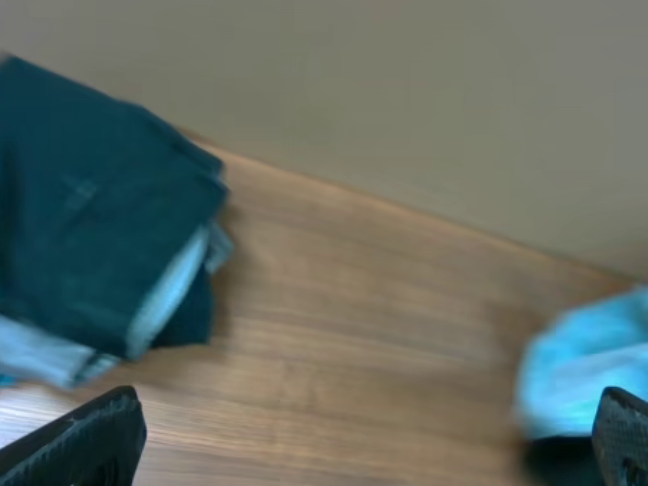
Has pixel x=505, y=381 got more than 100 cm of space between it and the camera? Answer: no
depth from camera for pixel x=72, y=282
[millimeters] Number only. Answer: 392
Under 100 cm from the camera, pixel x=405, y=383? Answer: yes
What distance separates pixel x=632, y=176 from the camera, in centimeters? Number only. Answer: 59.6
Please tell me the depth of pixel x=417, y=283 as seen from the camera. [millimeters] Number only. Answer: 630
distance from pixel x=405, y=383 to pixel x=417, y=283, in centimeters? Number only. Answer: 14.3
